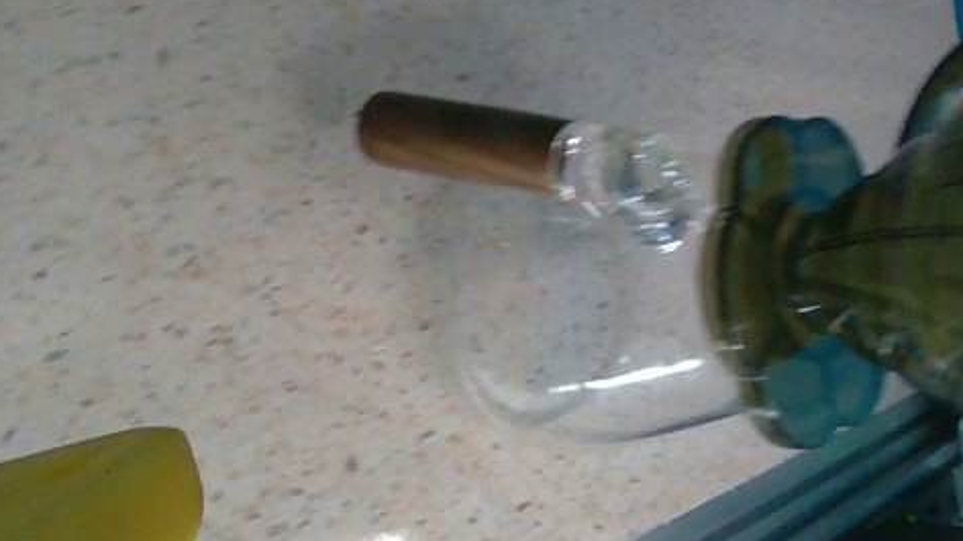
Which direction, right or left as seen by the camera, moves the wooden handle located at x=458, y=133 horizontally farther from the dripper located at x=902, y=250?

left

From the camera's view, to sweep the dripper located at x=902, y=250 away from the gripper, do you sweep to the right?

yes

